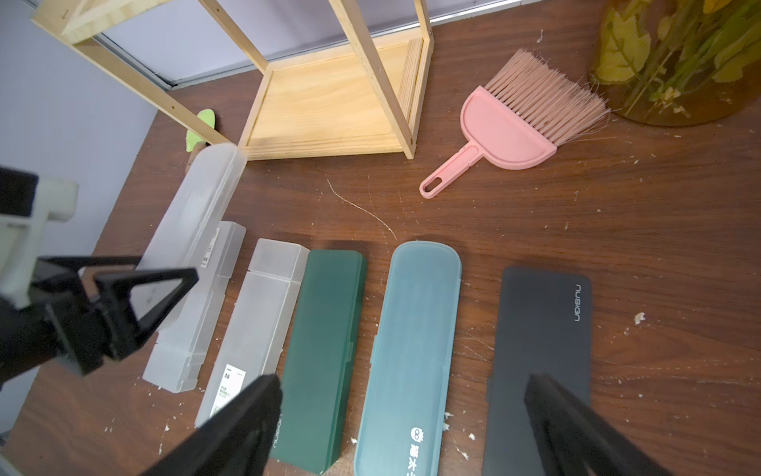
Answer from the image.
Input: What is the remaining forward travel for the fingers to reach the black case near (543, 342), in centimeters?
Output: 9.7
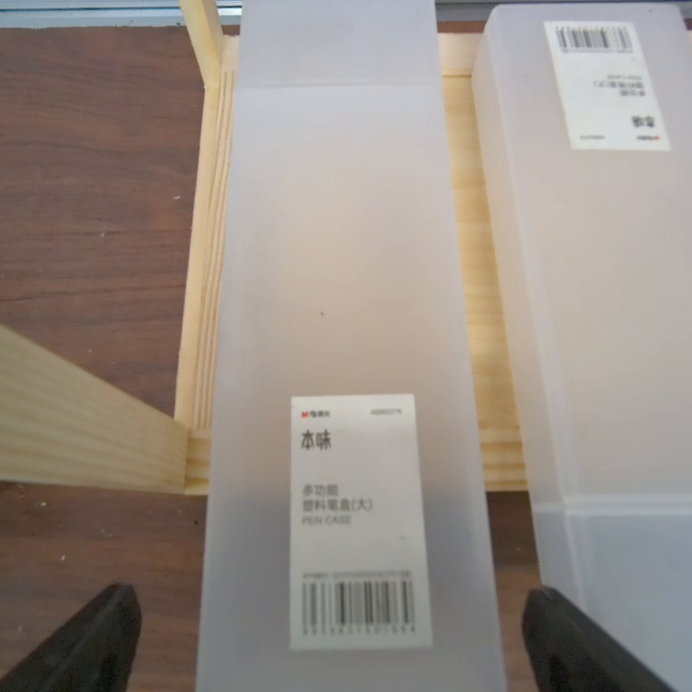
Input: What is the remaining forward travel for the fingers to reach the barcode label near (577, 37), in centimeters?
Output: 11.4
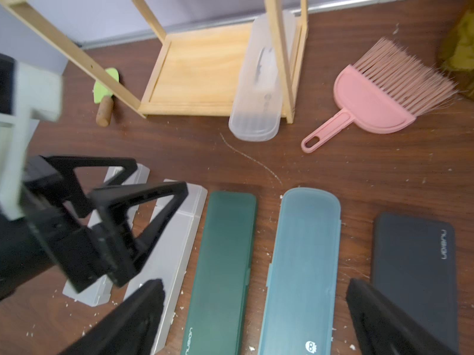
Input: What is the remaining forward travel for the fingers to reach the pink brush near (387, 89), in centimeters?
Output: 25.4
